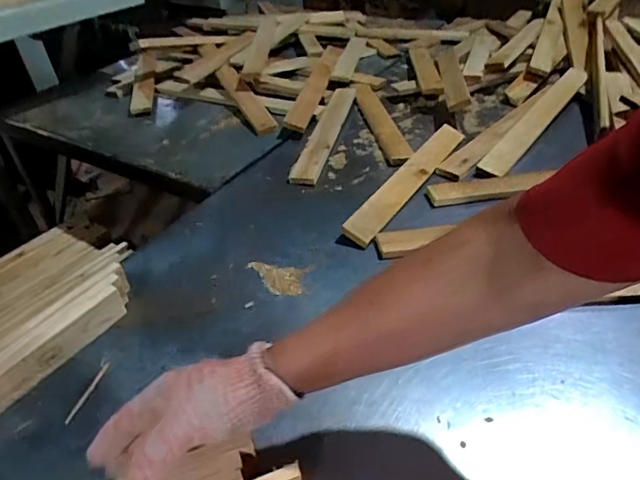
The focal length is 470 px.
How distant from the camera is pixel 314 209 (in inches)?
32.20

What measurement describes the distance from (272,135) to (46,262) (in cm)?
62.8

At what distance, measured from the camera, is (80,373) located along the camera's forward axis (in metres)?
0.580

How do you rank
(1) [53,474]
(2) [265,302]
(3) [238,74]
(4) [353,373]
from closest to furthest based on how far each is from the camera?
(4) [353,373] → (1) [53,474] → (2) [265,302] → (3) [238,74]

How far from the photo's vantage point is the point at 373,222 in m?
0.765

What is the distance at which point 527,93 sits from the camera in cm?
118.2

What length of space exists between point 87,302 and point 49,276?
55.4cm

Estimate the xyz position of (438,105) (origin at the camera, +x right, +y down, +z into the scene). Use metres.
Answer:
(0.297, -0.337, 1.173)

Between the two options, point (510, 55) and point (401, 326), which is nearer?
point (401, 326)

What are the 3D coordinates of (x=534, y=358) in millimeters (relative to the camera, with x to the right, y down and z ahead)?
(258, 142, 562)

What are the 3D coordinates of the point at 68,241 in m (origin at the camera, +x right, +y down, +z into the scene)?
(-0.647, 0.005, 1.202)

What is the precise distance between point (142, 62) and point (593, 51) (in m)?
1.434

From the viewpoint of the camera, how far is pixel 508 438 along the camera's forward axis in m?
0.494

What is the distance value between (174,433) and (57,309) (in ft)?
1.079

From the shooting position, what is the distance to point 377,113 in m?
1.143

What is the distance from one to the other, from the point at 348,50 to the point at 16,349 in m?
1.314

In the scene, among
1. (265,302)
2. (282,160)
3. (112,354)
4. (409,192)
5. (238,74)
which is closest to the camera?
(112,354)

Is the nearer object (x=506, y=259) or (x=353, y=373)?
(x=506, y=259)

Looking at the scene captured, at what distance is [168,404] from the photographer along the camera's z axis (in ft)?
1.230

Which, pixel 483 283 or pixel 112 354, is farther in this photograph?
pixel 112 354

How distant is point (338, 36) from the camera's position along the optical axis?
1.672 meters

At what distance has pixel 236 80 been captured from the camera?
1.364 meters

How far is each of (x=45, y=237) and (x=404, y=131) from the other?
3.170 ft
